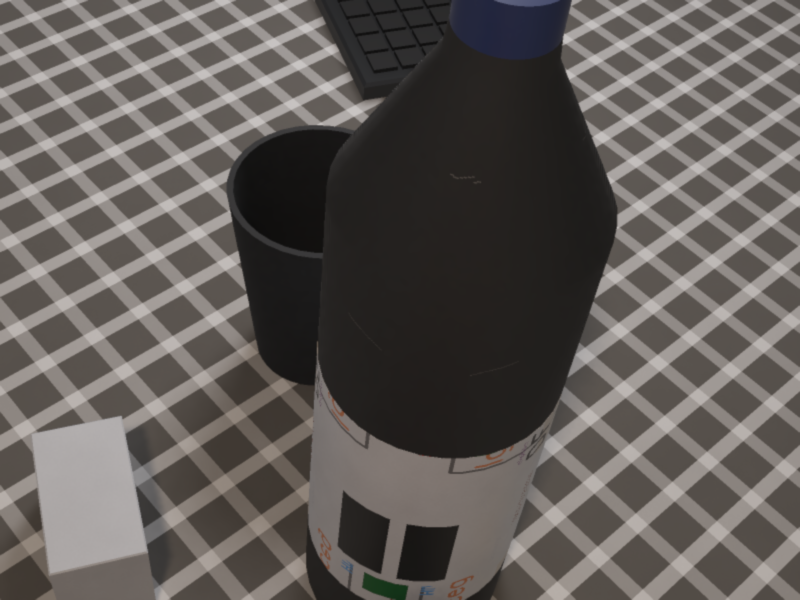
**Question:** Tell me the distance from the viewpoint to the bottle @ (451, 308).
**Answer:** It's roughly 31.4 centimetres from the lens.

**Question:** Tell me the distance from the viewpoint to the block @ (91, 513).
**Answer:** It's roughly 46.5 centimetres from the lens.

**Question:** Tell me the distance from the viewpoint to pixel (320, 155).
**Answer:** It's roughly 54.6 centimetres from the lens.

